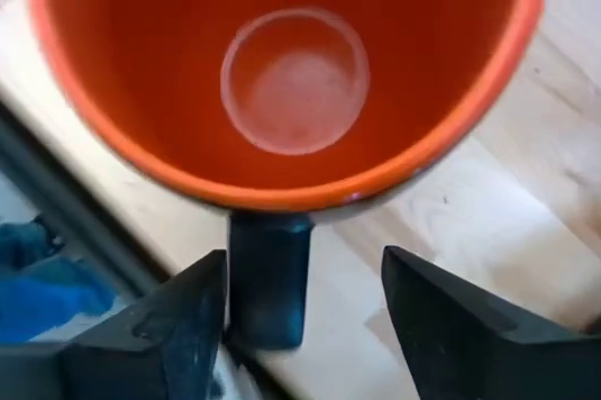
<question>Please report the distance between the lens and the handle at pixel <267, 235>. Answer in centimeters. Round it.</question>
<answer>10 cm</answer>
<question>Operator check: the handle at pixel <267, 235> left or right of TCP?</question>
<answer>Left</answer>
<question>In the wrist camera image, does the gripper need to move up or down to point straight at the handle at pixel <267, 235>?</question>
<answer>Up</answer>
